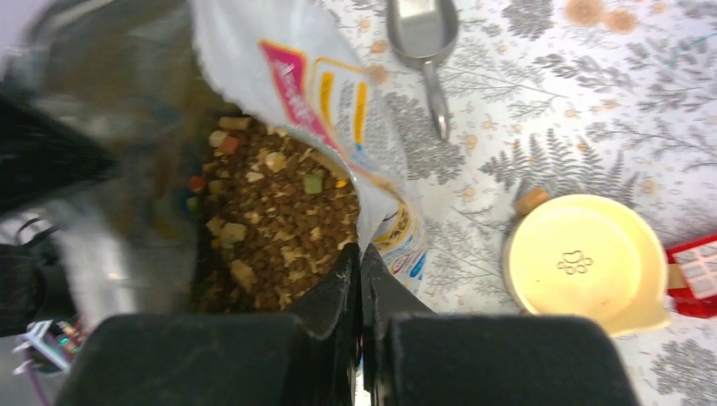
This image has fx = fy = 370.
far object pixel (160, 330) vs pixel (464, 268) - Pixel (464, 268)
lens-to-pixel (698, 368) distance - 33.4 cm
larger camera distance pixel (485, 117) or pixel (556, 275) - Pixel (485, 117)
pixel (679, 175) depth value - 36.8 cm
